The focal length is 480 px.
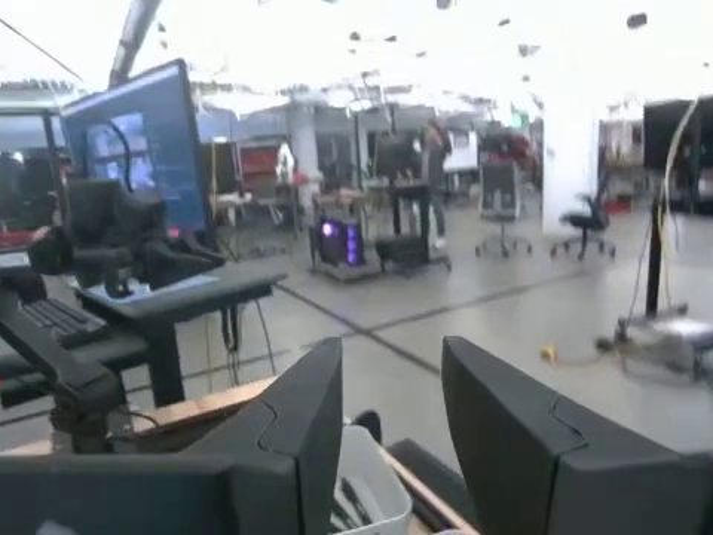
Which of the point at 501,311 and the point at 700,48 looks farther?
the point at 700,48

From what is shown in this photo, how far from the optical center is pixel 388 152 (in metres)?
5.215

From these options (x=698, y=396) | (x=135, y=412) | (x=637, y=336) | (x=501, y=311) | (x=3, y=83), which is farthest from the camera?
(x=3, y=83)

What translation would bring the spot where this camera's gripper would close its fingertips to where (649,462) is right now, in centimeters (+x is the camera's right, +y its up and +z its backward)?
(2.1, 0.0, 6.2)

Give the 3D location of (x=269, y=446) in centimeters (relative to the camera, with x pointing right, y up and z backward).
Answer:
(-1.1, -2.3, -6.0)

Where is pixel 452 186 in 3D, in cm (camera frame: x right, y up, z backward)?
(116.2, 98.7, -591.2)

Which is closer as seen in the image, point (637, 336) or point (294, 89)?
point (637, 336)

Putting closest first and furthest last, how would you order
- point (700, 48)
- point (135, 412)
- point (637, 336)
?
point (135, 412)
point (637, 336)
point (700, 48)

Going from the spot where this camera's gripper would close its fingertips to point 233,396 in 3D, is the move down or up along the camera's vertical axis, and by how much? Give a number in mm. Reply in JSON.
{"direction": "down", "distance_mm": 235}

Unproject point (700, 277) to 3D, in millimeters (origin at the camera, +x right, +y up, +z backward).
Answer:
(2856, -82, -4031)

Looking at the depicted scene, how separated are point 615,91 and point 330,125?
128.12 inches

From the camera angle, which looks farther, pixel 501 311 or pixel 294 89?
pixel 294 89

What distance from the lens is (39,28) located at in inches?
161.50

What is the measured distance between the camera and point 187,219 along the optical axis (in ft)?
3.647

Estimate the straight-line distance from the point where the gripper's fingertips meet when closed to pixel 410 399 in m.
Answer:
2.663

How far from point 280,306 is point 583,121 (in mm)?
4050

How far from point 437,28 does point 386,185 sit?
5.916ft

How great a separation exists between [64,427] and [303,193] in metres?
4.924

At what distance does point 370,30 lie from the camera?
5179 millimetres

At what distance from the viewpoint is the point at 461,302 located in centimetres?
419.1

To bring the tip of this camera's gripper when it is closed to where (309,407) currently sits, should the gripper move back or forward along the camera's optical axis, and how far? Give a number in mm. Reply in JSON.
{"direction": "back", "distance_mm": 36}

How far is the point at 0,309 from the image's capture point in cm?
74.8

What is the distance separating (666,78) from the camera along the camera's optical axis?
5410 millimetres

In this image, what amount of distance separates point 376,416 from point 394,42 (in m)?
5.243

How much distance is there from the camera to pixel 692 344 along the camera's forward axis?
2.795 meters

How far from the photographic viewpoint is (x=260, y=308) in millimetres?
4365

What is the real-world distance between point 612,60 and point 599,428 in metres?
6.475
